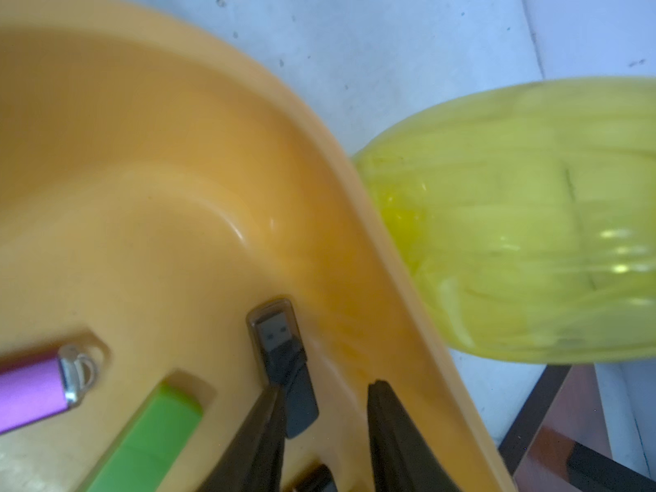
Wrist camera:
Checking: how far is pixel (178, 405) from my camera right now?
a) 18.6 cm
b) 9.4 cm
b
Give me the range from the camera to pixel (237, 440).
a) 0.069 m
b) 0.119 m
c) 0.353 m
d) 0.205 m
a
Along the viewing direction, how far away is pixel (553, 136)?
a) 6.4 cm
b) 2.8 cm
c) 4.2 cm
a
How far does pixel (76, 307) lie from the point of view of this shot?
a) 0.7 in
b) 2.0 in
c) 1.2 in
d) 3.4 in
d
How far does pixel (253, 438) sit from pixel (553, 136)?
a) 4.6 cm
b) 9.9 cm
b
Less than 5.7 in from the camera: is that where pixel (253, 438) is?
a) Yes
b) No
a
